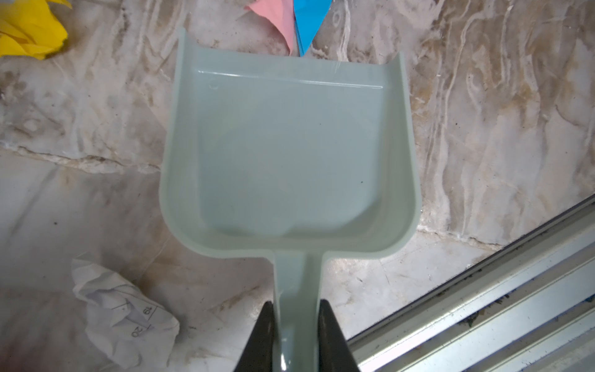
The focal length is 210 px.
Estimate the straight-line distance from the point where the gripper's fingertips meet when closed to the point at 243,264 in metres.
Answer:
0.056

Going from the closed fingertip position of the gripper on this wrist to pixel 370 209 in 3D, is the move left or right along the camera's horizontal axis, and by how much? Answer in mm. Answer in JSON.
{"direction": "right", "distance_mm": 47}

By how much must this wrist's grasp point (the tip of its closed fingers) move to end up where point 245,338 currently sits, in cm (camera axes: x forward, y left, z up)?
(4.6, 3.2, -3.8)

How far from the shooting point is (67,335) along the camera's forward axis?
13.8cm

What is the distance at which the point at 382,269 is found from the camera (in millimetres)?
140

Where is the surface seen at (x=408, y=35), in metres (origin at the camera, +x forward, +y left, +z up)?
(0.136, -0.074, 0.097)

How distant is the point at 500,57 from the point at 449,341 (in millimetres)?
180

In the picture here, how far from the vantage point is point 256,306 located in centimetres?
13.9

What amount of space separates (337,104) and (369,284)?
111 mm

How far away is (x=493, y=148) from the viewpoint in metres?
0.138

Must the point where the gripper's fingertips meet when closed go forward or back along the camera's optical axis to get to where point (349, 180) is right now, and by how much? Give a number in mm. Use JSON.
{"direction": "forward", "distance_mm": 34}

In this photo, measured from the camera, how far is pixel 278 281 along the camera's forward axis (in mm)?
85

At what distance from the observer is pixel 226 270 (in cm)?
13.8

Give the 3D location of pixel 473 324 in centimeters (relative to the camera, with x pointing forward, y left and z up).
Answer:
(14.3, -12.4, -8.2)

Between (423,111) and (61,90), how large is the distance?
234mm

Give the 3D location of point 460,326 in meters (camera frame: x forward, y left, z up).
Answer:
(0.143, -0.114, -0.084)

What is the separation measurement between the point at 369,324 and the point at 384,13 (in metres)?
0.191

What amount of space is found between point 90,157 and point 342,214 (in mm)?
165

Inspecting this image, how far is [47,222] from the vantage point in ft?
0.447

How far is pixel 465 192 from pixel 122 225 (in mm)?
228

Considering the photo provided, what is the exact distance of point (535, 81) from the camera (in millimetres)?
137

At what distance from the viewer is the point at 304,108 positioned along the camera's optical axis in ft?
0.426
